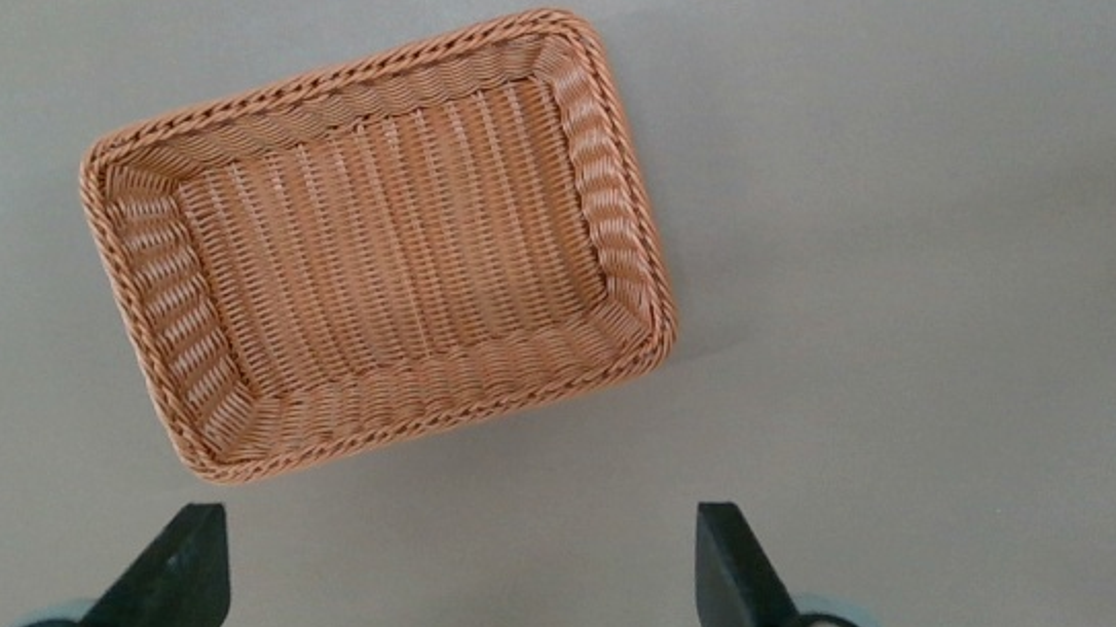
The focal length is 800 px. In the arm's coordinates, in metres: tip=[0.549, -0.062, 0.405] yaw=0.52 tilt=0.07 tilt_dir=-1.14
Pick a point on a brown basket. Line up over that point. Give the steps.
Brown basket: at (399, 243)
Spot straight below the gripper: (503, 221)
Gap right in the picture ≈ -0.072 m
Gap up in the picture ≈ -0.014 m
Picture right, in the arm's axes = (cos(yaw), sin(yaw)) = (cos(0.52), sin(0.52)) = (0.868, 0.497)
Picture up, in the arm's axes = (-sin(yaw), cos(yaw)) = (-0.497, 0.868)
Move = gap right × picture right + gap up × picture up = -0.072 × (0.868, 0.497) + (-0.014) × (-0.497, 0.868) = (-0.056, -0.048) m
Goal = tip + move = (0.549, -0.062) + (-0.056, -0.048) = (0.493, -0.110) m
Length of the move = √((-0.056)² + (-0.048)²) = 0.074 m
Lined up before moving (within 0.02 m)? 0.074 ≥ 0.02, so no
